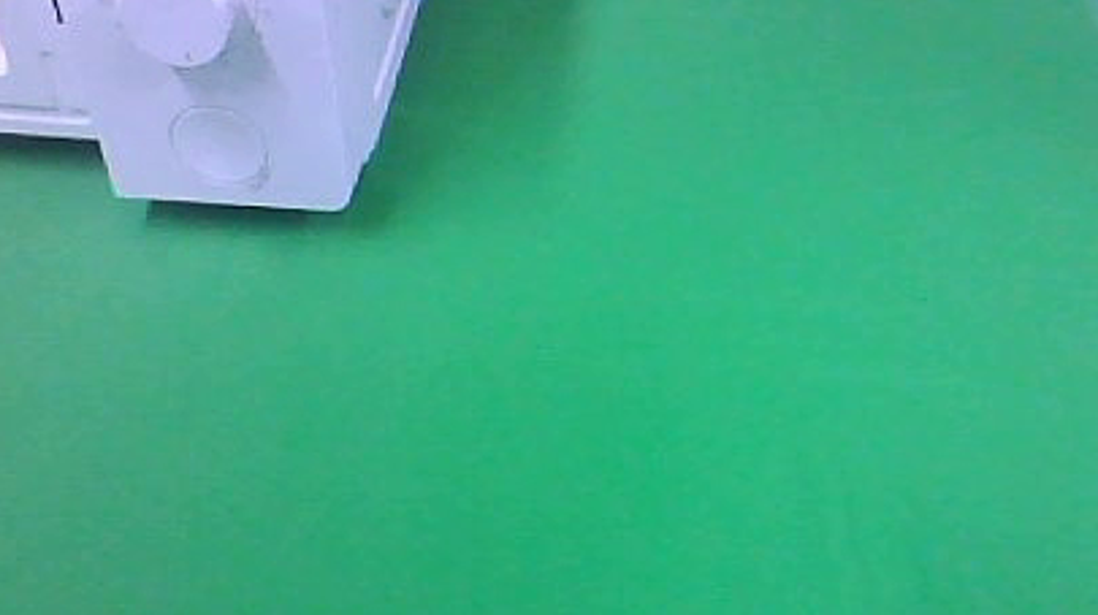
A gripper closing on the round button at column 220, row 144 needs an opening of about 3.3 centimetres.
